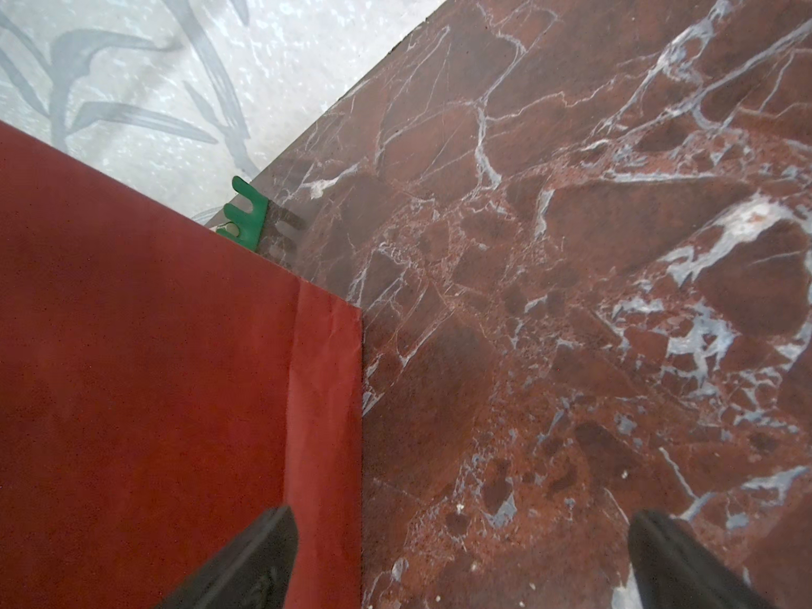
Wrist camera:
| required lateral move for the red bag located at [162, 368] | left |
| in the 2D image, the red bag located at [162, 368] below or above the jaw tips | above |
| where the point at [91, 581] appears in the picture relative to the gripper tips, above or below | below |
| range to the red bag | 14.5 cm |
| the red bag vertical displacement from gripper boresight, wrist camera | 0.6 cm up |
